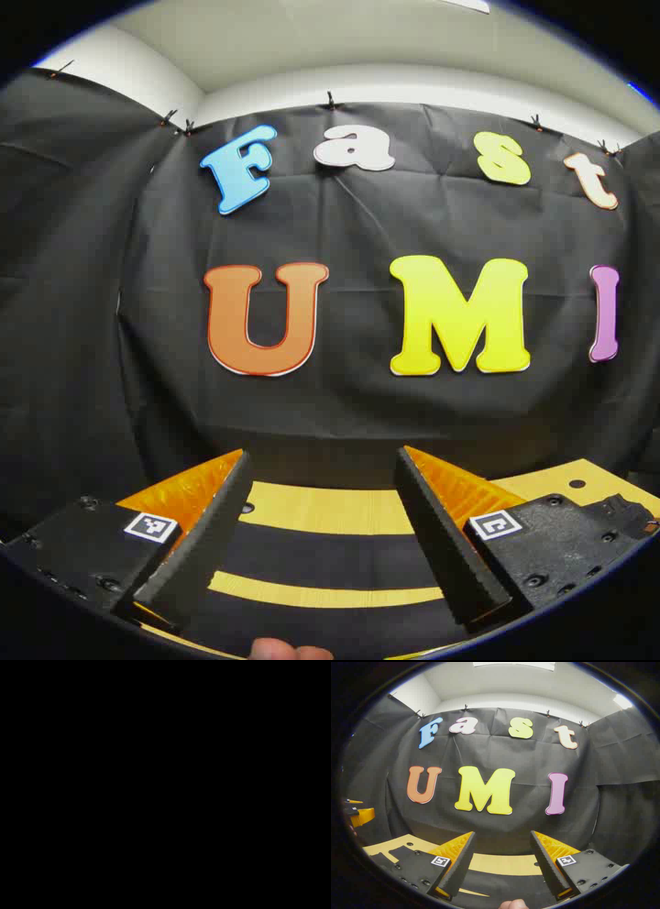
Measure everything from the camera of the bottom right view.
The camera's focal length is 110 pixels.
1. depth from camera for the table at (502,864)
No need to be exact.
Around 51 cm.
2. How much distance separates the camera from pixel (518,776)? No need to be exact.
Somewhere near 67 cm.
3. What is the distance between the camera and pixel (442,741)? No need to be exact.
Approximately 67 cm.
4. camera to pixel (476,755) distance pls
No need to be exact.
Depth: 69 cm.
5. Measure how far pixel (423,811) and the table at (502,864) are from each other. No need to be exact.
Best guess: 63 cm.
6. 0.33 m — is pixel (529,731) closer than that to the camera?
No.
